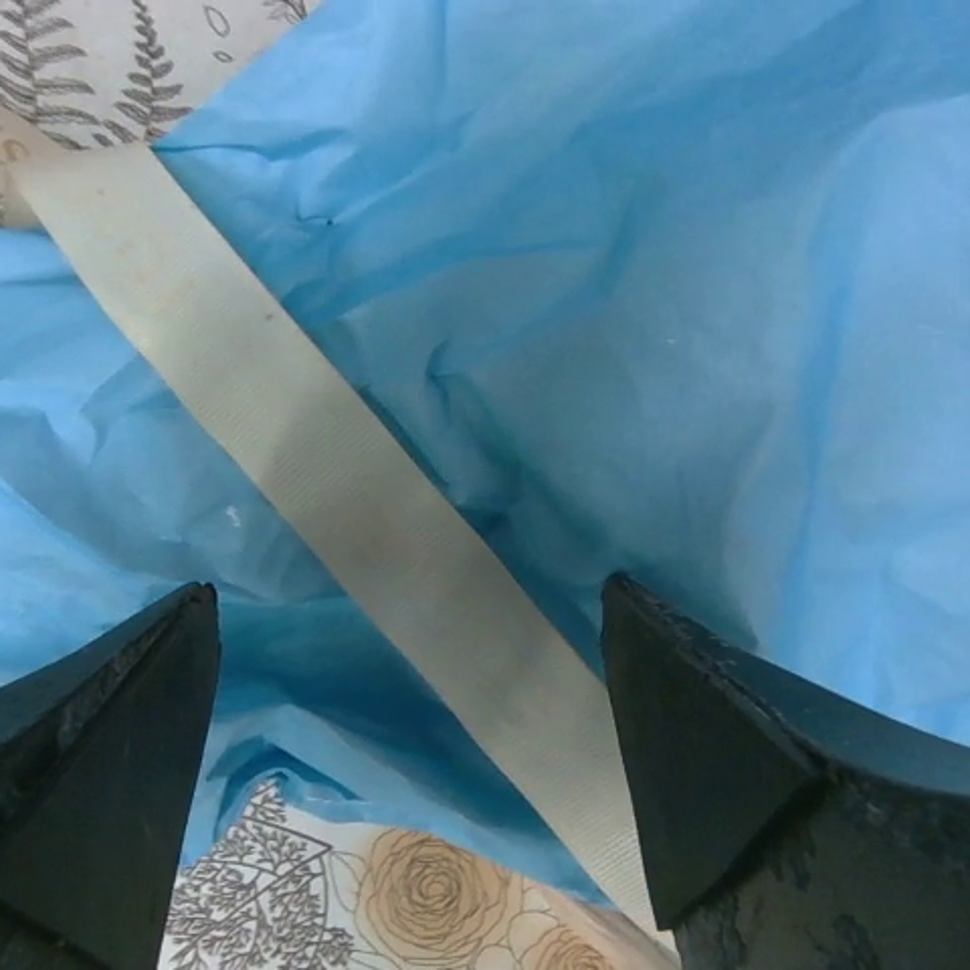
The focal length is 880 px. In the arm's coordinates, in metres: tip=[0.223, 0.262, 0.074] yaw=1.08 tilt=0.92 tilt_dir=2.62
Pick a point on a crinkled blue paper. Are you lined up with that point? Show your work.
Crinkled blue paper: at (770, 277)
Where the gripper would land, going straight down: (407, 600)
Error right in the image ≈ 0.053 m
Error up in the image ≈ 0.049 m
Image right, in the arm's axes = (cos(yaw), sin(yaw)) = (cos(1.08), sin(1.08)) = (0.471, 0.882)
Image up, in the arm's axes = (-sin(yaw), cos(yaw)) = (-0.882, 0.471)
Move = error right × image right + error up × image up = 0.053 × (0.471, 0.882) + 0.049 × (-0.882, 0.471) = (-0.018, 0.070) m
New position = tip + move = (0.223, 0.262) + (-0.018, 0.070) = (0.205, 0.332) m
Length of the move = √((-0.018)² + 0.070²) = 0.072 m
Lined up (within 0.02 m)? 0.072 ≥ 0.02, so no
